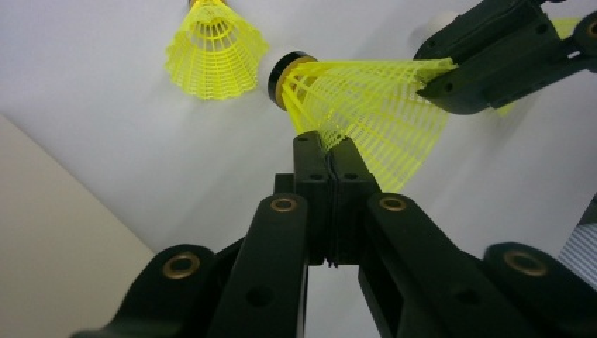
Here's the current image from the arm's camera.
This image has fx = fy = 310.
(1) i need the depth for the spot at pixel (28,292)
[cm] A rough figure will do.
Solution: Somewhere near 19 cm.
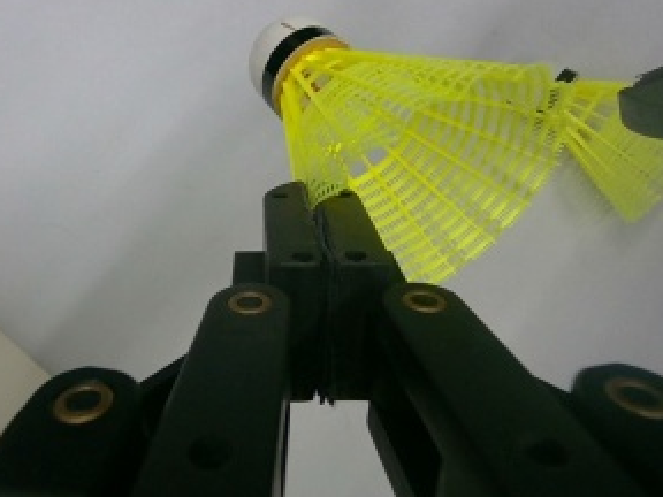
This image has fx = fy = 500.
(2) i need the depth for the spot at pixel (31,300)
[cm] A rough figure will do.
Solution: Somewhere near 21 cm.
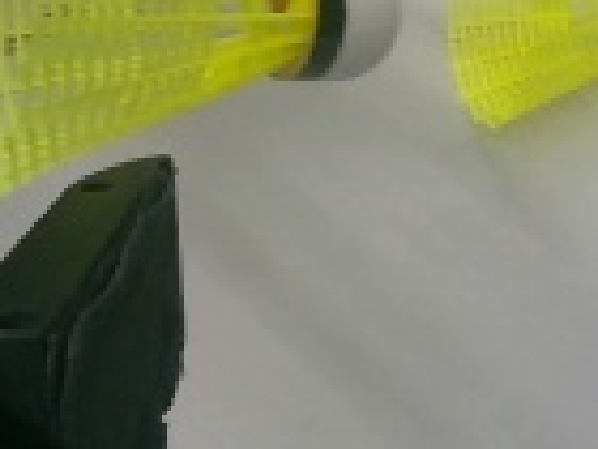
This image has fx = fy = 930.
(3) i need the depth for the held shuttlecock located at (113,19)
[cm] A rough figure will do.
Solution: Somewhere near 15 cm.
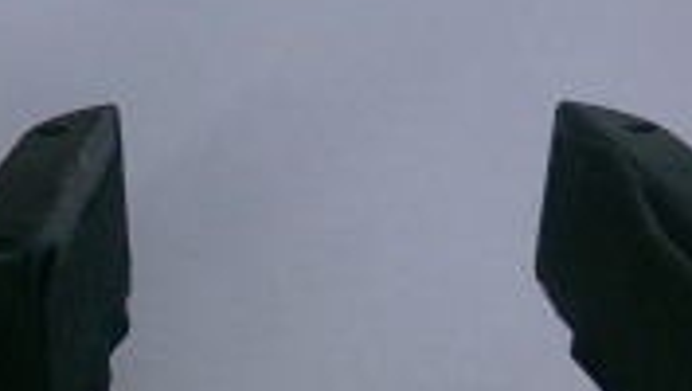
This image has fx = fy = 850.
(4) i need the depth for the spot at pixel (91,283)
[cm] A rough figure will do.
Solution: Somewhere near 9 cm.
